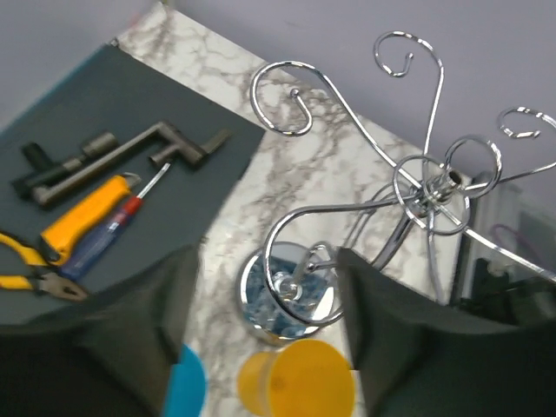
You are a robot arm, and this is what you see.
How far must you still advance to be level with the screwdriver near x=93, y=245?
Options: 9.2 cm | 22.2 cm | 34.6 cm | 14.3 cm
Answer:
14.3 cm
Where is the screwdriver near x=93, y=245 left-right relative to the gripper fingers, and how far?
Options: left by 21.1 cm | right by 21.1 cm
Answer:
left by 21.1 cm
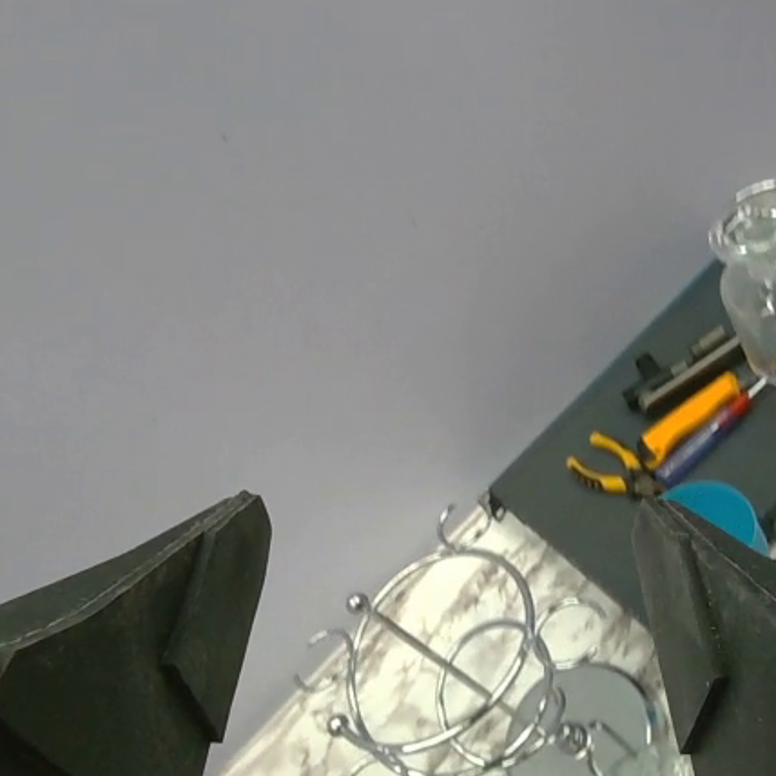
How far must you still advance to be level with the blue cup near x=713, y=501?
Options: 46.1 cm | 100.9 cm | 21.1 cm
Answer:
21.1 cm
Where is the blue cup near x=713, y=501 left-right relative to the gripper fingers, and how far?
Options: left by 17.8 cm | right by 17.8 cm
Answer:
right by 17.8 cm
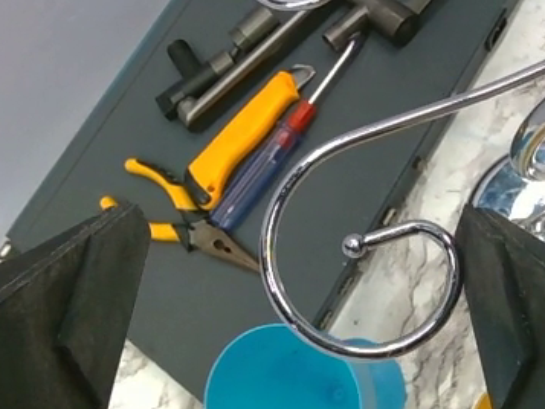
How far must you still advance to be level with the dark tool tray near x=197, y=301?
Options: 12.4 cm | 7.0 cm | 22.1 cm
Answer:
12.4 cm
Where is the screwdriver near x=258, y=171 left-right relative to the gripper fingers, and how far?
Options: right by 4.7 cm | left by 4.7 cm
Answer:
left by 4.7 cm
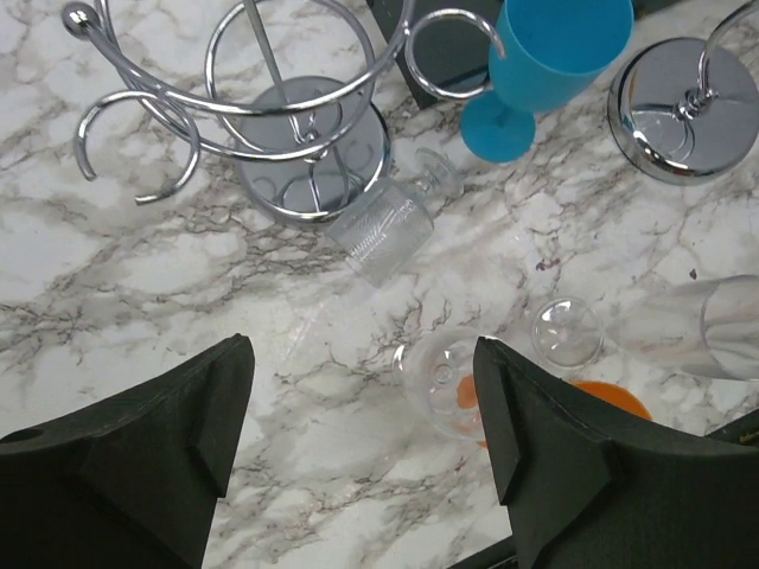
How far must you still advance to be level with the blue cup near x=560, y=42?
Options: 28.9 cm | 19.3 cm
Answer:
28.9 cm
Where is the blue cup near x=560, y=42 left-right relative to the gripper fingers, and how far?
Options: left by 14.2 cm | right by 14.2 cm
Answer:
right by 14.2 cm
